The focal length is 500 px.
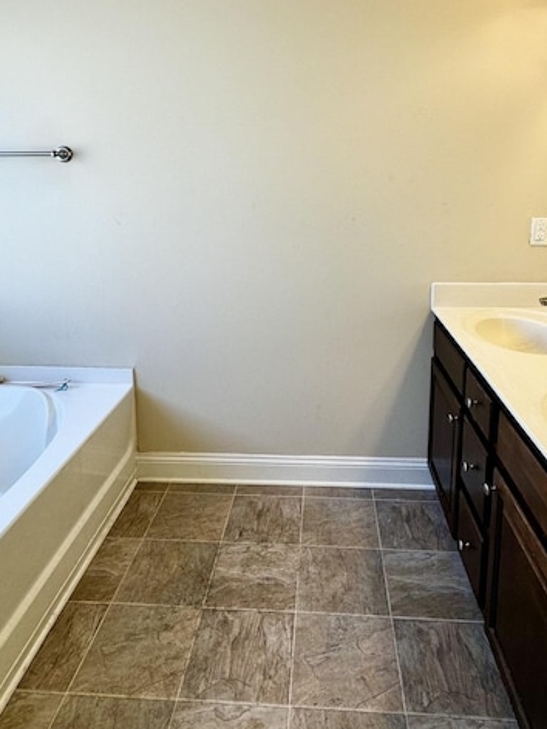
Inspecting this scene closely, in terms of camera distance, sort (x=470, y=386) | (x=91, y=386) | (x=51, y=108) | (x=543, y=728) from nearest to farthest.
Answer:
(x=543, y=728), (x=470, y=386), (x=51, y=108), (x=91, y=386)

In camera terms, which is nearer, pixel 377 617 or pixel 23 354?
pixel 377 617

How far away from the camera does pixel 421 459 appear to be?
243 cm

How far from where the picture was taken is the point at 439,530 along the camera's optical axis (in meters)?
2.20

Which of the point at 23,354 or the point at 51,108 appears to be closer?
the point at 51,108

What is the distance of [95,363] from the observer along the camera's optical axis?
2.41 metres

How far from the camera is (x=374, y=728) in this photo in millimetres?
1538

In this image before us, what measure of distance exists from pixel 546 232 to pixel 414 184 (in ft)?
1.93

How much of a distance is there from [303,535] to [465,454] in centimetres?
76

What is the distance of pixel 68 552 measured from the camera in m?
1.97

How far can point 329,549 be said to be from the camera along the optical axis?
212 cm

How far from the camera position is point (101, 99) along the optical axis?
6.40ft

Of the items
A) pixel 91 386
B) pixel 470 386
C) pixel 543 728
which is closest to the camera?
pixel 543 728

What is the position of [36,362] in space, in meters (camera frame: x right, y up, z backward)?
(-1.10, 0.05, -2.44)

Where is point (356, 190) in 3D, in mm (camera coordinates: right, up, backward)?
(351, 750, -1995)

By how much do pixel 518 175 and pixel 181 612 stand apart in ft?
6.67

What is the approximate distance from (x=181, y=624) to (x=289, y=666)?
372mm

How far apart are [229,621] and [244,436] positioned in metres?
0.78

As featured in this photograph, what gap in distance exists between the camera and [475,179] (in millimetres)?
1939

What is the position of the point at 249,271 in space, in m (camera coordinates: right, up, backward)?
(-0.10, 0.44, -2.17)

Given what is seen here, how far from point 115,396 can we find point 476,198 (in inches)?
69.8

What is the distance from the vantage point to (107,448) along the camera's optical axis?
87.6 inches

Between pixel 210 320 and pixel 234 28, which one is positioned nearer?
pixel 234 28
